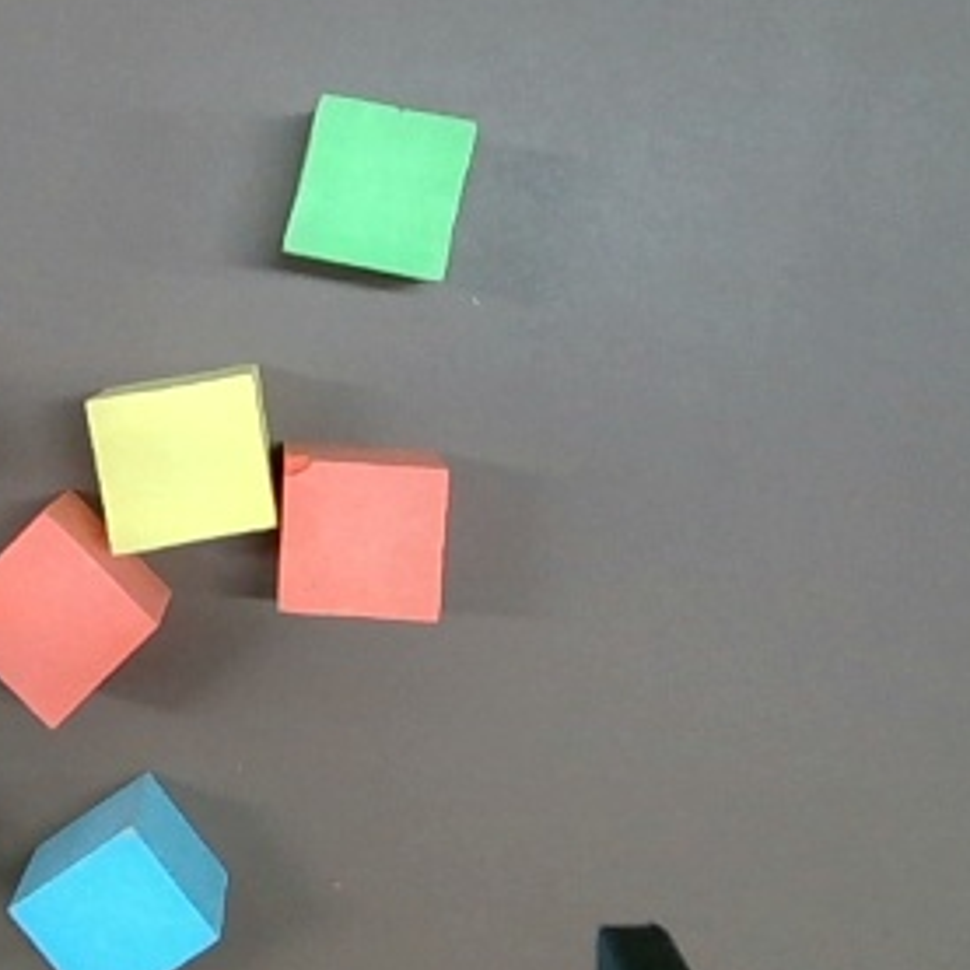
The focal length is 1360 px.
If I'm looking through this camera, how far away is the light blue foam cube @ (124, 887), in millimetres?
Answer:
around 529 millimetres
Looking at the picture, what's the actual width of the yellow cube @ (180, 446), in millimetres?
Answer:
around 63 millimetres
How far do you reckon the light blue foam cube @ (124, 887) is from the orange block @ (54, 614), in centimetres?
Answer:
around 11.2 centimetres
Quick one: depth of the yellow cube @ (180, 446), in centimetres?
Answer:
around 50.4 centimetres
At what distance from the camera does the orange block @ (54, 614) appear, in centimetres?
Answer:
around 51.4 centimetres
